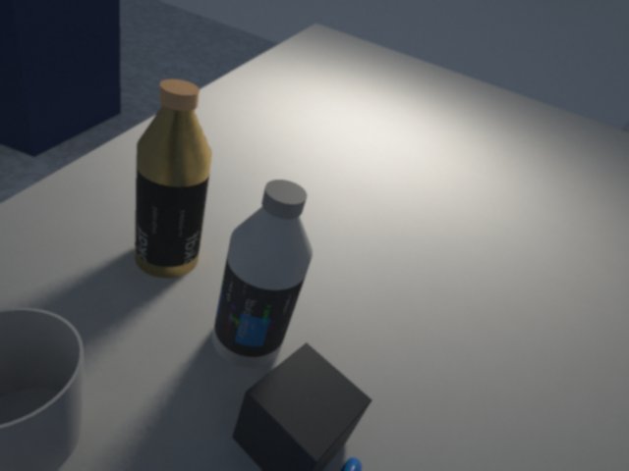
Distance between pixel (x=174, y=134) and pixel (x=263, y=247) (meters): 0.13
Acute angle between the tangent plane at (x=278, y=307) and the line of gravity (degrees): 0
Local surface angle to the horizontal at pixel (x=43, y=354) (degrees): 86
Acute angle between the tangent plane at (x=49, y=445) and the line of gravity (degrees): 4
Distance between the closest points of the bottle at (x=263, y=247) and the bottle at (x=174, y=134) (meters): 0.06
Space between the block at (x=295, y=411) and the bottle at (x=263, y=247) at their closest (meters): 0.03
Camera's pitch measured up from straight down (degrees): 54
